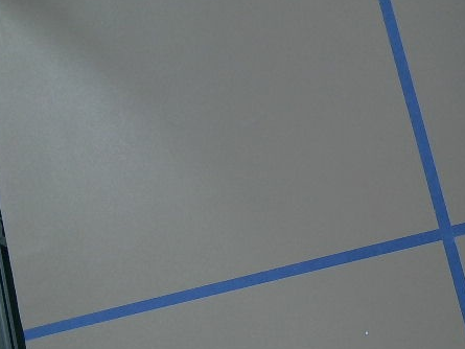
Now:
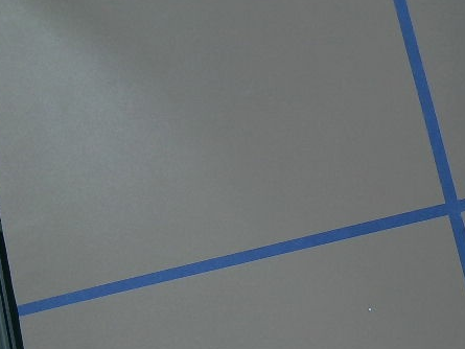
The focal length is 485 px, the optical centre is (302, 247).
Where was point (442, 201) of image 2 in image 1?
[436, 226]
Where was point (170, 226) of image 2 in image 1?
[172, 251]
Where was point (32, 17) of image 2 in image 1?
[38, 49]
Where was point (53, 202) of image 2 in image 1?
[58, 228]
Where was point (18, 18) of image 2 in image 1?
[24, 50]
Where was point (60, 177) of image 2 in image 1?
[64, 204]
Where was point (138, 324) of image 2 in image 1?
[141, 348]
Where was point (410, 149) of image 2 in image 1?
[404, 176]
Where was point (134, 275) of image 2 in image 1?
[137, 299]
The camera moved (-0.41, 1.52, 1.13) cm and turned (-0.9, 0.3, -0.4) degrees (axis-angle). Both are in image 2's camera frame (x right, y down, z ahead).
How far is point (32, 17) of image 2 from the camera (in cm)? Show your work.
Match in image 1: (38, 49)
Lens distortion: small
Without the rotation = (38, 49) rotated by (0.9, -0.3, 0.4) degrees = (34, 38)
Disparity in y = 38 − 17 = 21 px
Pixels from centre = 38 − 247 = -209 px
Depth = (focal length × move down − pixels from centre × move ahead) ÷ disparity = (485 × 1.52 − (-209) × 1.13) ÷ 21 = (737.2 − (-236.17)) ÷ 21 = 973.37 ÷ 21 = 46.4 cm
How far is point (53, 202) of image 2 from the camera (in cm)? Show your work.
Match in image 1: (58, 228)
Lens distortion: small
Without the rotation = (58, 228) rotated by (0.9, -0.3, 0.4) degrees = (55, 219)
Disparity in y = 219 − 202 = 17 px
Pixels from centre = 219 − 247 = -28 px
Depth = (focal length × move down − pixels from centre × move ahead) ÷ disparity = (485 × 1.52 − (-28) × 1.13) ÷ 17 = (737.2 − (-31.64)) ÷ 17 = 768.84 ÷ 17 = 45.2 cm
